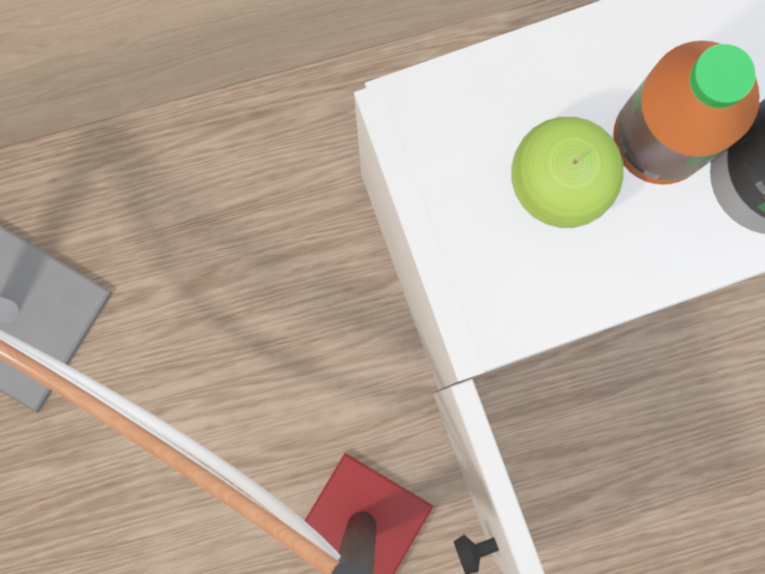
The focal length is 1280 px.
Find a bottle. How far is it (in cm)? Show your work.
Position in the image: (687, 111)
Edge pixels: (649, 73), (725, 149)
Size in the image = sqrt((725 - 649)**2 + (149 - 73)**2) = 107 px
Actual size ~ 5.7 cm
Distance from the camera = focal length * actual size / size in the image = 1280 * 5.7 / 107 = 68.2 cm
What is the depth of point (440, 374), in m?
0.934
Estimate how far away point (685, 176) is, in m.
0.761
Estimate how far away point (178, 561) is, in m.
1.025
